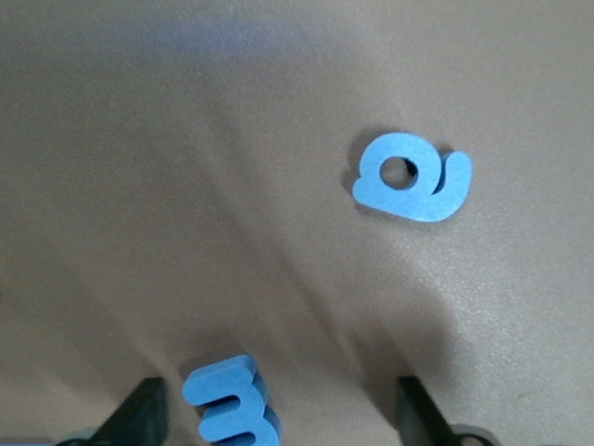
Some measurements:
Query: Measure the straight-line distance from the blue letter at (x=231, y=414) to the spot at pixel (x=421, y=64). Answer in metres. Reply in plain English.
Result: The distance separating the blue letter at (x=231, y=414) and the spot at pixel (x=421, y=64) is roughly 0.125 m.
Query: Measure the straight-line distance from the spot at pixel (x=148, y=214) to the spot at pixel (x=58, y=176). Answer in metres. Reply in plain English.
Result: The distance separating the spot at pixel (x=148, y=214) and the spot at pixel (x=58, y=176) is roughly 0.031 m.
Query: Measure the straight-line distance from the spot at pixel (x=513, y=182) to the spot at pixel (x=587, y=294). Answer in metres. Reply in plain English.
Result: The distance separating the spot at pixel (x=513, y=182) and the spot at pixel (x=587, y=294) is roughly 0.045 m.
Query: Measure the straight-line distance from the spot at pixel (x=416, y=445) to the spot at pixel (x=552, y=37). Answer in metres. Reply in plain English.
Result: The distance separating the spot at pixel (x=416, y=445) and the spot at pixel (x=552, y=37) is roughly 0.128 m.
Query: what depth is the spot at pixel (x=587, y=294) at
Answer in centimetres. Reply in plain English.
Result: The distance from the camera to the spot at pixel (x=587, y=294) is 13.5 cm.
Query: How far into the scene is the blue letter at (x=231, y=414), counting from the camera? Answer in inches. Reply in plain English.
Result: From the lens, the blue letter at (x=231, y=414) is about 5.5 in away.
